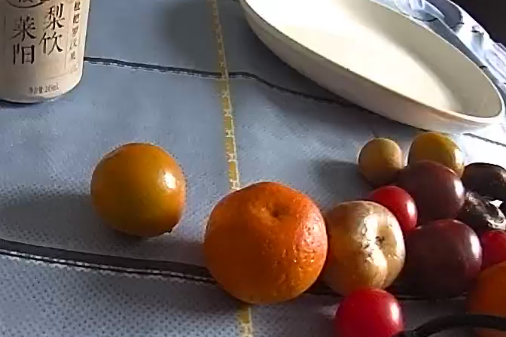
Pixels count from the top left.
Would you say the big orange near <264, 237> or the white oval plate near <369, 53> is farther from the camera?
The white oval plate.

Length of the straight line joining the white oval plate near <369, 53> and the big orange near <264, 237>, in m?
Around 0.325 metres.

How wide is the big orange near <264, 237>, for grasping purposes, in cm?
Around 4.5 centimetres.

